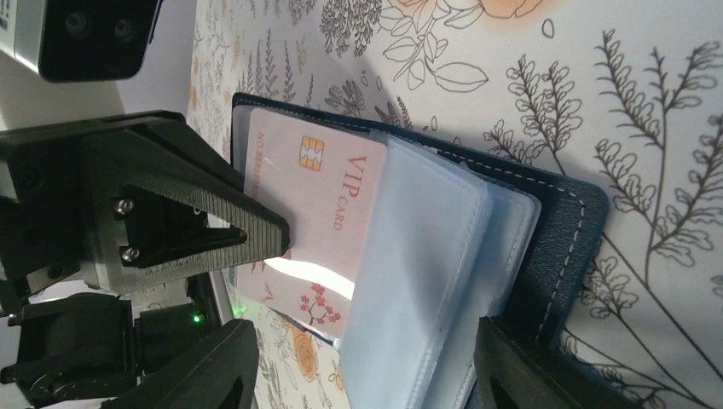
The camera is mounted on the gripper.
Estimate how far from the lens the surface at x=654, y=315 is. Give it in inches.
2.8

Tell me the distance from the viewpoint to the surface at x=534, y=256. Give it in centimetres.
8.4

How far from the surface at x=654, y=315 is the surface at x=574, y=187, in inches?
1.1

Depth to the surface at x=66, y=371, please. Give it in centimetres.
29.1

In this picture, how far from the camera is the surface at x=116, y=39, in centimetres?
13.6

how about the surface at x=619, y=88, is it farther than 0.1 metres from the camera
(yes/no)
no

